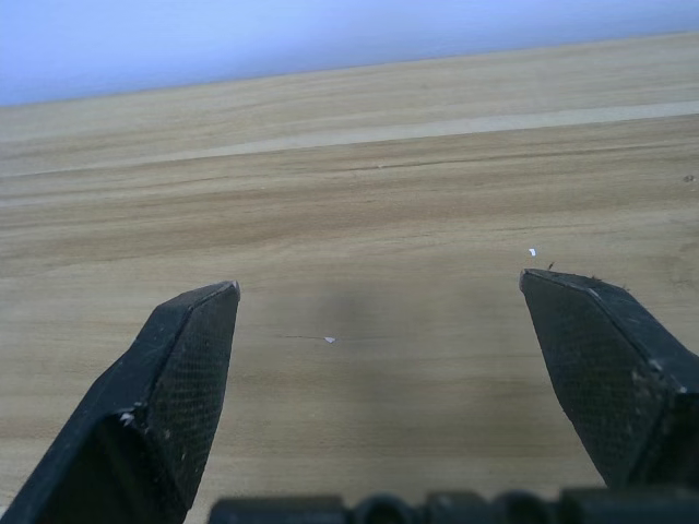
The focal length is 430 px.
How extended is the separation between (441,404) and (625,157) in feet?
0.438

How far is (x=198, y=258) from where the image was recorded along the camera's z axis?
0.570 ft

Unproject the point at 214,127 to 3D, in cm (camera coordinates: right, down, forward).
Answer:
(-7.5, -7.2, 23.8)

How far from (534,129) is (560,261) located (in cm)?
7.5

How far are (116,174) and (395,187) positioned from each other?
14.4cm

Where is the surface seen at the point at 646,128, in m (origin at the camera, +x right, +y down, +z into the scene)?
(0.130, -0.057, 0.186)

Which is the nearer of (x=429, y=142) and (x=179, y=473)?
(x=179, y=473)

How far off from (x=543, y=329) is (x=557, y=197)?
9.4 cm

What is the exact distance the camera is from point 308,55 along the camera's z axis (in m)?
0.264

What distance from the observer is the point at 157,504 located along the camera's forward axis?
6.4cm

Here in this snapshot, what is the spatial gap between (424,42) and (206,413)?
0.826 feet

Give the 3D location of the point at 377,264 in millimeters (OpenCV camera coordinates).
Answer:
(10, 3, 160)

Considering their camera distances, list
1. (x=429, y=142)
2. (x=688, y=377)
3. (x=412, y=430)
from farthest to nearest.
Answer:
(x=429, y=142) > (x=412, y=430) > (x=688, y=377)

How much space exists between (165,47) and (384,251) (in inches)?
7.99

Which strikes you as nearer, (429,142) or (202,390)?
(202,390)

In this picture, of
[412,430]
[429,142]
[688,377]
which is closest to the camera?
[688,377]

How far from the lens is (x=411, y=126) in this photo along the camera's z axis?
209 mm

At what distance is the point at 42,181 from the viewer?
0.735 feet

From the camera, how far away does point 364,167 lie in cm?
19.3

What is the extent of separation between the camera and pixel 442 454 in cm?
11.5

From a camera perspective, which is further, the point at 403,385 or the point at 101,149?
the point at 101,149

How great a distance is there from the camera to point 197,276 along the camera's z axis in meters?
0.168

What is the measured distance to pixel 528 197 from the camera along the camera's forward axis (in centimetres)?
17.1
